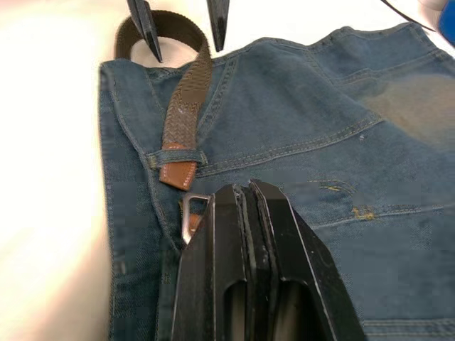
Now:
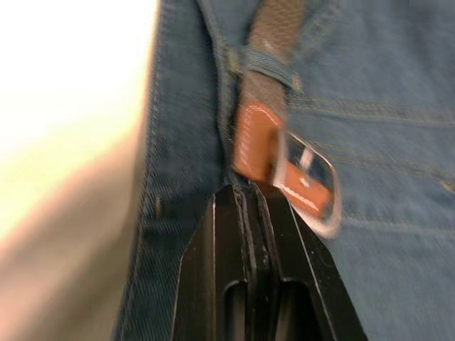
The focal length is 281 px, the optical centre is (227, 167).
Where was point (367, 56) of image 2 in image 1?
[252, 120]
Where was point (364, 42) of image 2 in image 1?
[248, 111]
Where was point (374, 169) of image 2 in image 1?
hidden
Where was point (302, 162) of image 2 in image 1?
hidden
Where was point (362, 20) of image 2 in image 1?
[242, 97]
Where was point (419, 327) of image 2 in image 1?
hidden
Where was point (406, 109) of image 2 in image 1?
[290, 145]
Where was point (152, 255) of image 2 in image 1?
[125, 297]
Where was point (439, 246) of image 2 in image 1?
[338, 233]
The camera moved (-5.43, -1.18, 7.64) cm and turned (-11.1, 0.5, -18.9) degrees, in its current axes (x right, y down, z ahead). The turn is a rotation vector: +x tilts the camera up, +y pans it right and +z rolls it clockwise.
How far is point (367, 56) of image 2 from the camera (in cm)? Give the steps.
In image 1: (252, 120)
Lens distortion: small
Corrected for the turn = (252, 120) rotated by (11.1, -0.5, 18.9) degrees = (275, 74)
Shift in x = 275 - 367 = -92 px
Pixels from centre = 275 - 227 = 48 px
Depth = (focal length * move right - pixels from centre * move ahead) / shift = (281 * (-5.43) - 48 * 7.64) / (-92) = (-1525.83 - 366.72) / (-92) = -1892.55 / (-92) = 20.6 cm
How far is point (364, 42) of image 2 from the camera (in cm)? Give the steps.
In image 1: (248, 111)
Lens distortion: small
Corrected for the turn = (248, 111) rotated by (11.1, -0.5, 18.9) degrees = (274, 63)
Shift in x = 274 - 364 = -90 px
Pixels from centre = 274 - 227 = 47 px
Depth = (focal length * move right - pixels from centre * move ahead) / shift = (281 * (-5.43) - 47 * 7.64) / (-90) = (-1525.83 - 359.08) / (-90) = -1884.91 / (-90) = 20.9 cm
